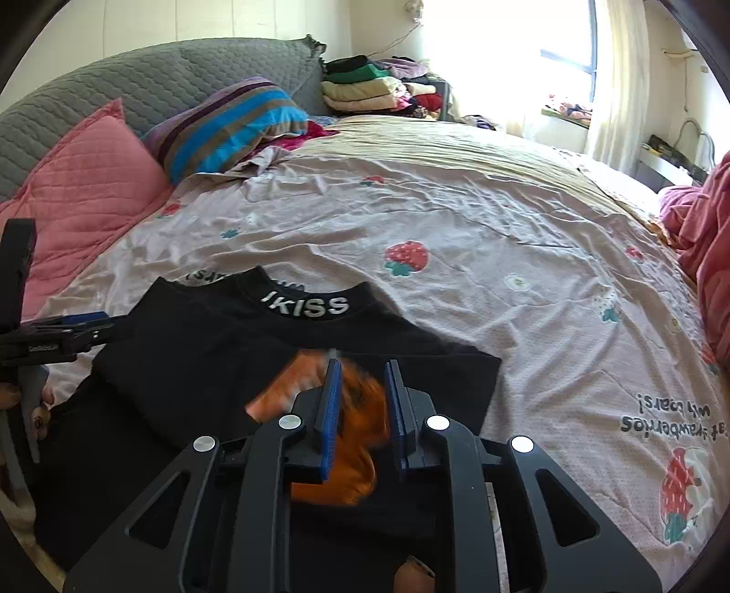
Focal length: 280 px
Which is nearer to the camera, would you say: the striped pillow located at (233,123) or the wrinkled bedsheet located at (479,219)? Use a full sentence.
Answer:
In the comparison between the striped pillow located at (233,123) and the wrinkled bedsheet located at (479,219), the closer to the camera is the wrinkled bedsheet.
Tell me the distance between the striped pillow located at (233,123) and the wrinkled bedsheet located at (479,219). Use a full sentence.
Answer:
As the crow flies, the striped pillow located at (233,123) to the wrinkled bedsheet located at (479,219) is 72.8 cm.
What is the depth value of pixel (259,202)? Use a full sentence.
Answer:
Pixel (259,202) sits 49.3 cm from the camera.
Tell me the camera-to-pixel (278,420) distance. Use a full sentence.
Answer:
Measured from the camera, pixel (278,420) is 7.5 cm away.
